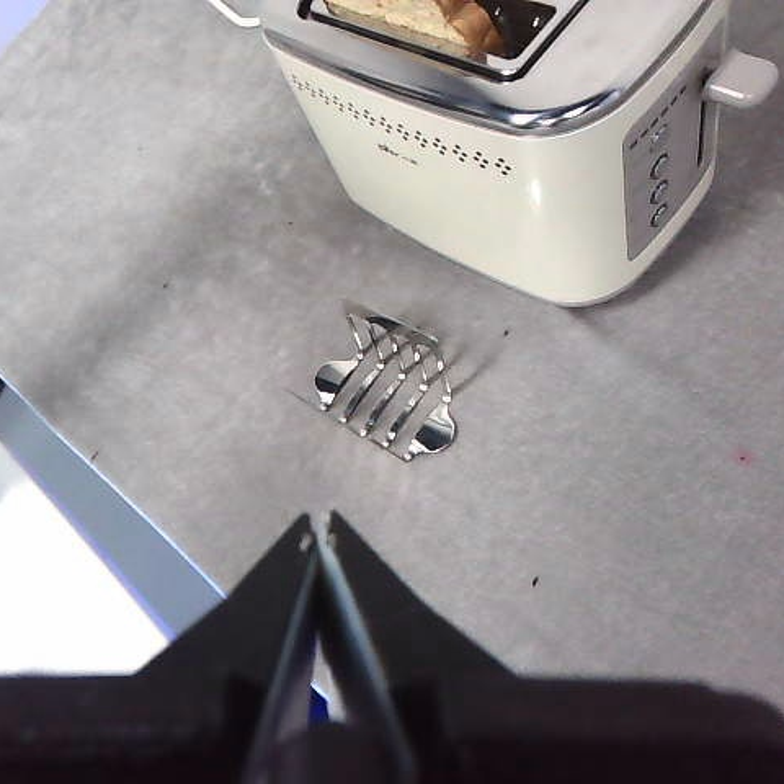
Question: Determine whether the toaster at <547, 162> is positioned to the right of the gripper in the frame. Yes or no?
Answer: Yes

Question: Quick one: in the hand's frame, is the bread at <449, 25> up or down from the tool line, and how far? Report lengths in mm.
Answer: Up by 107 mm

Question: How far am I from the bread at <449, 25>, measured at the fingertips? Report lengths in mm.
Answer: 318 mm

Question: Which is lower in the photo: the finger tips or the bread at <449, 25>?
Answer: The finger tips

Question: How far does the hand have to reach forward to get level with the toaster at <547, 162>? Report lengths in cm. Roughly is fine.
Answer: 26 cm

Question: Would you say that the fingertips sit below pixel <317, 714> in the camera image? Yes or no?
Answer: No

